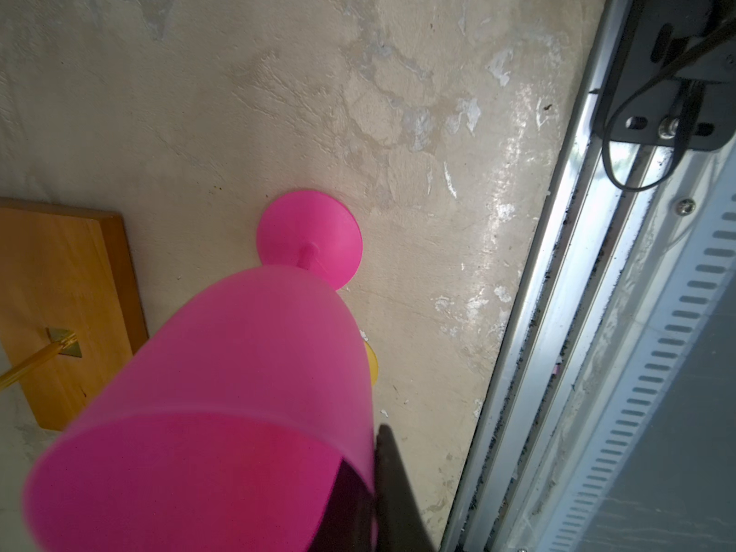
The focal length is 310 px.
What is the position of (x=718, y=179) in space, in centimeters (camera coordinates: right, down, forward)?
(21.0, -5.4, 18.2)

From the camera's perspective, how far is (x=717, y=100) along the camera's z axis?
16.0cm

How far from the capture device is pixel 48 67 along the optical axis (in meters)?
0.197

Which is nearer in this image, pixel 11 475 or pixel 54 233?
pixel 54 233

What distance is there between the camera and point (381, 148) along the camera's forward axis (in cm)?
19.6

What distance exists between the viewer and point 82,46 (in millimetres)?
190

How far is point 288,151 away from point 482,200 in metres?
0.131

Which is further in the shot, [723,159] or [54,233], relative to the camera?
[54,233]

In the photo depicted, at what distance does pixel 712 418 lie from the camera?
0.820 ft

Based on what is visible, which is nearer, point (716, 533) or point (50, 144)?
point (50, 144)

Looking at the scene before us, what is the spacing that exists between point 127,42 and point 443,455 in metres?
0.384

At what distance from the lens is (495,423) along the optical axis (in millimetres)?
280

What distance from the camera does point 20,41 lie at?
7.58 inches

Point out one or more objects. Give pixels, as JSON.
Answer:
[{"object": "pink wine glass", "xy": [252, 364]}]

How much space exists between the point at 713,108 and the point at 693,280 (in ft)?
0.342

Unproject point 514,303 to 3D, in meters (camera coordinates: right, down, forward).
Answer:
(0.111, 0.019, 0.235)

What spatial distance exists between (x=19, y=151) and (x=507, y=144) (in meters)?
0.338

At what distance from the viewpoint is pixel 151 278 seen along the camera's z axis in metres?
0.253
